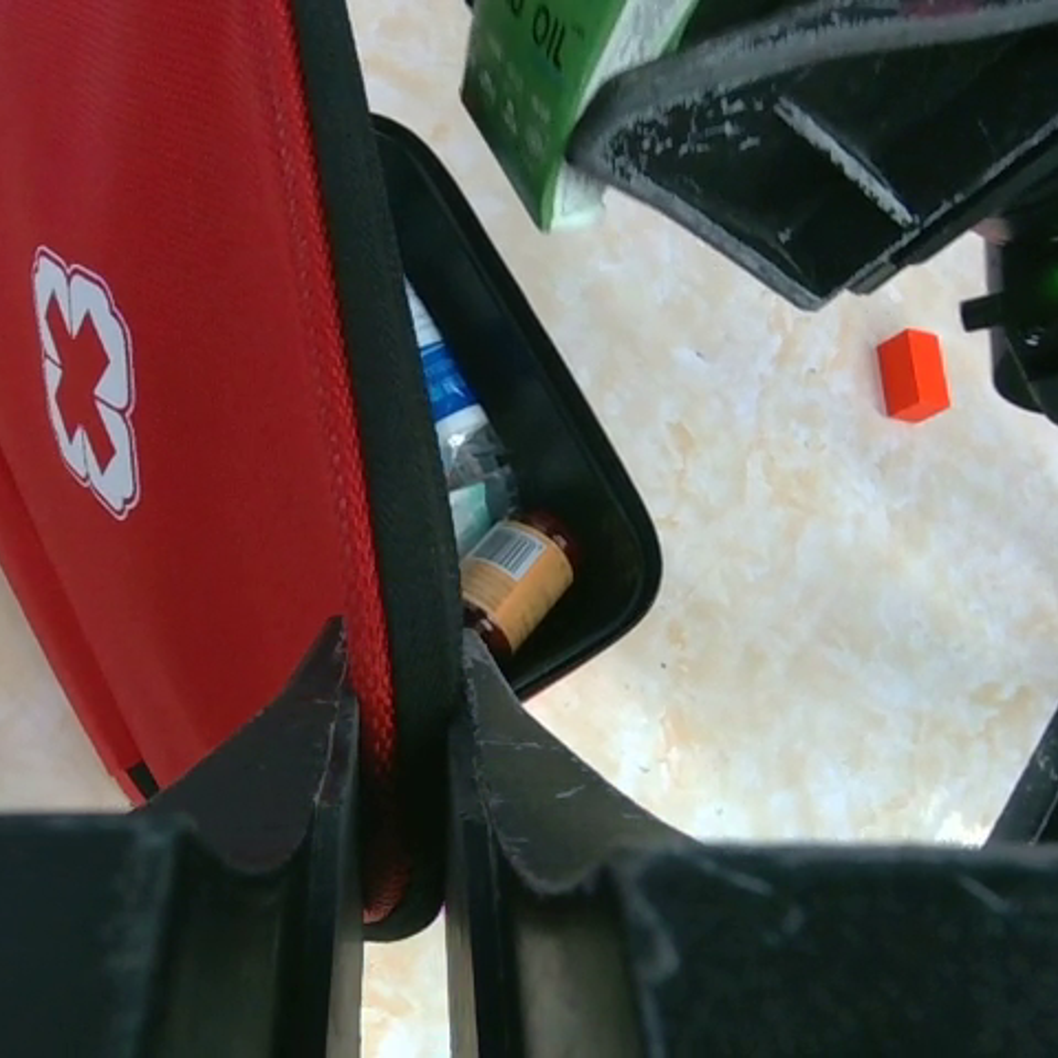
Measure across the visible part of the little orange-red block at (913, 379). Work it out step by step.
True span: about 5.5 cm
Opposite edges: (905, 332), (921, 419)
Span in the image = sqrt((921 - 905)^2 + (419 - 332)^2) = 88 px
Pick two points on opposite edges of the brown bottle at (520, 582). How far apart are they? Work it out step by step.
True span: about 4.0 cm
Opposite edges: (480, 542), (547, 609)
Span in the image = sqrt((547 - 480)^2 + (609 - 542)^2) = 95 px
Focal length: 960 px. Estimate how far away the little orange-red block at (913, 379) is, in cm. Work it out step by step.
Depth = focal length * true span / span in the image = 960 * 5.5 / 88 = 60.0 cm
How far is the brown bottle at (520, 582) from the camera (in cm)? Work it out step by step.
Depth = focal length * true span / span in the image = 960 * 4.0 / 95 = 40.4 cm
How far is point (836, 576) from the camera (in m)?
0.539
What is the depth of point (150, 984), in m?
0.034
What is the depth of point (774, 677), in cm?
50.4
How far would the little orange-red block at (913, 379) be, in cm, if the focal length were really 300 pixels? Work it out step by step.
Depth = focal length * true span / span in the image = 300 * 5.5 / 88 = 18.8 cm
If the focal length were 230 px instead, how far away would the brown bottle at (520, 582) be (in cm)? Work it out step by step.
Depth = focal length * true span / span in the image = 230 * 4.0 / 95 = 9.7 cm
